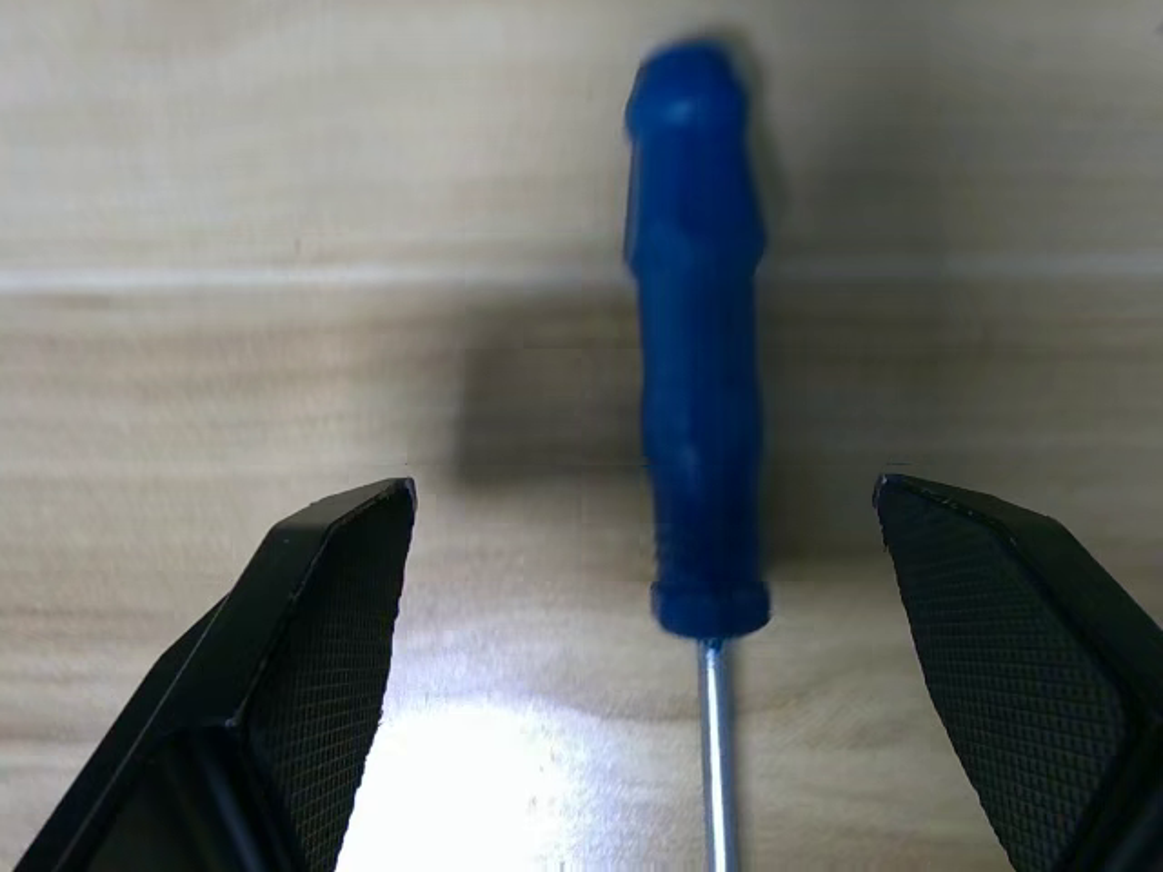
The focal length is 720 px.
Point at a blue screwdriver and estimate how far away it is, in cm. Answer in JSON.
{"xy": [695, 347], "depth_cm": 10.8}
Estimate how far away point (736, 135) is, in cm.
11.1
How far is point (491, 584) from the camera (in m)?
0.124
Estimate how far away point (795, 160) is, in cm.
12.3
